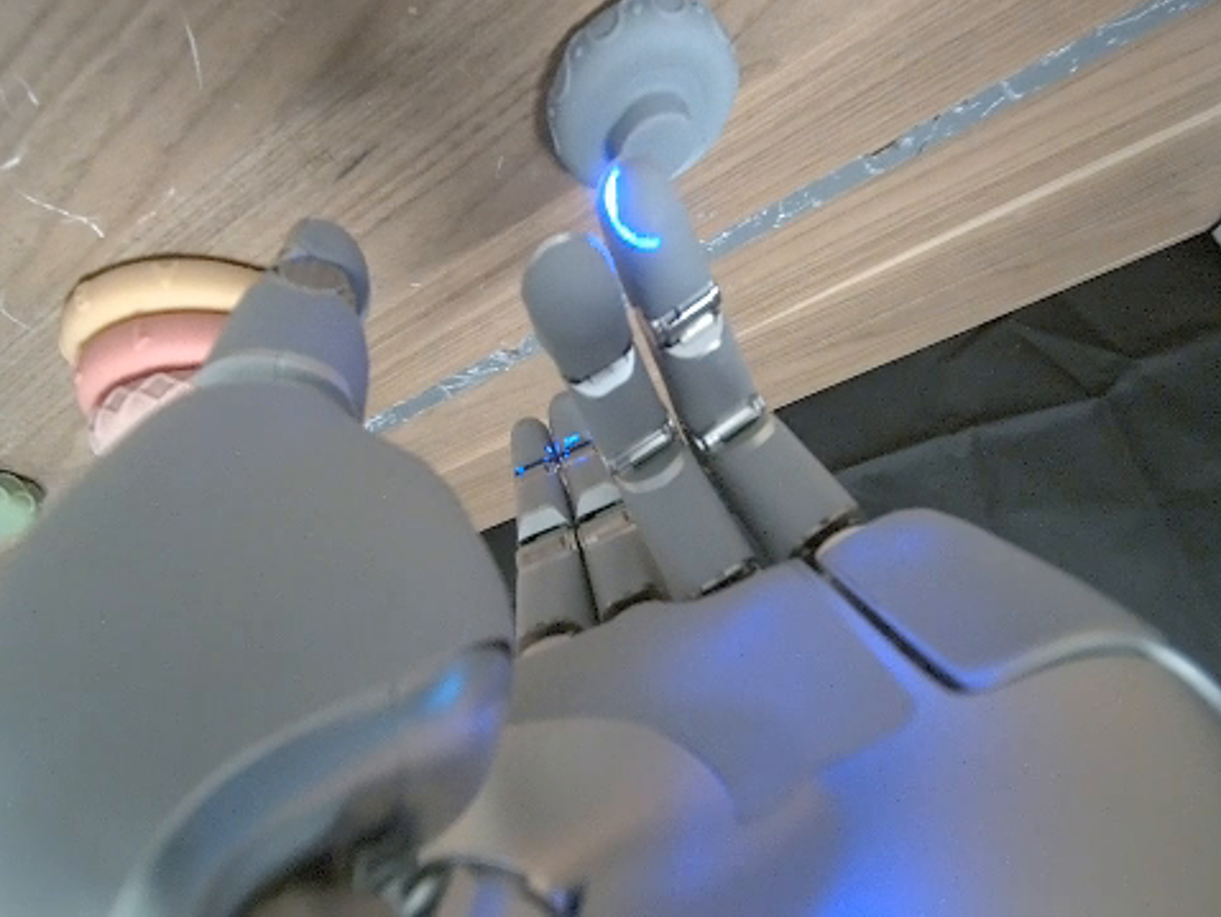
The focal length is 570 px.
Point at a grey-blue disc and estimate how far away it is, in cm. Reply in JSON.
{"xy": [637, 77], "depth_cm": 16.2}
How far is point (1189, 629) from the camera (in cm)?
37.4
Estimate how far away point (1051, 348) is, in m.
0.427
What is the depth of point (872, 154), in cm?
24.1
